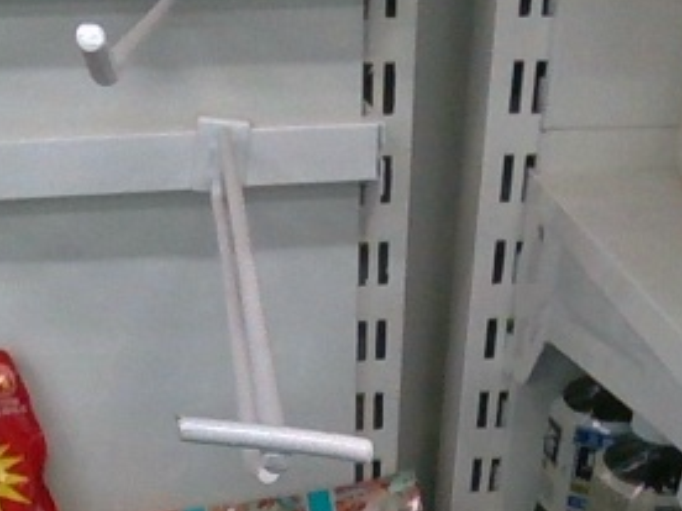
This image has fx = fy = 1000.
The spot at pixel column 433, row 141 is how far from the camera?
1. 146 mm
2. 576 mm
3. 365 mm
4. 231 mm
2.

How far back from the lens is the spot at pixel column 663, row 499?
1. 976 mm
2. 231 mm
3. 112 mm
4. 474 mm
4.

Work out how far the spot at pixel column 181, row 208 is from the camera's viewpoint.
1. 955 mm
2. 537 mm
2.

